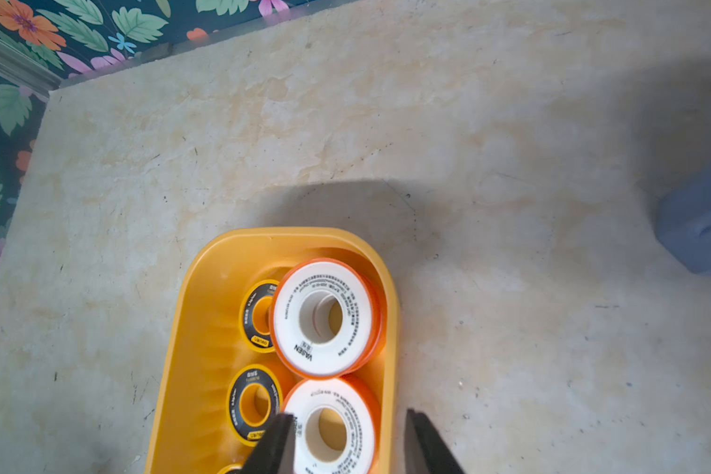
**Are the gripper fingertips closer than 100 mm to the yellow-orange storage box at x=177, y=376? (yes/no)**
No.

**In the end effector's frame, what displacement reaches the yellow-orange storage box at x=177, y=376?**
114 mm left, 87 mm down and 100 mm forward.

